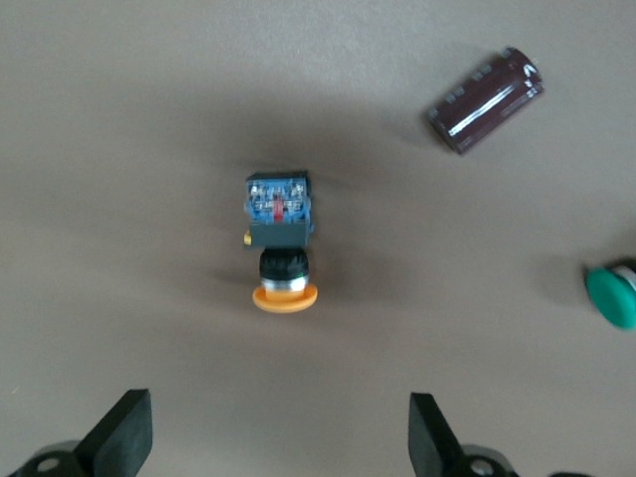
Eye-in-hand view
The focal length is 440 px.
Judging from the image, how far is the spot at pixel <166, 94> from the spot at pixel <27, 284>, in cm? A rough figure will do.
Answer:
Estimated: 17 centimetres.
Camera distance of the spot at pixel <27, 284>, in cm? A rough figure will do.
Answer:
Depth: 30 centimetres.
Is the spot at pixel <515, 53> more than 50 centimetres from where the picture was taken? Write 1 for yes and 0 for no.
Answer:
0
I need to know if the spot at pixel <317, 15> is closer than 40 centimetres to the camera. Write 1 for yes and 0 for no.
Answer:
1
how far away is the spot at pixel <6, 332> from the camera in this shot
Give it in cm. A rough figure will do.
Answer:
About 31 centimetres from the camera.
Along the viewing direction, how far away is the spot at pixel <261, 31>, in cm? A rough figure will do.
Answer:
Approximately 24 centimetres.
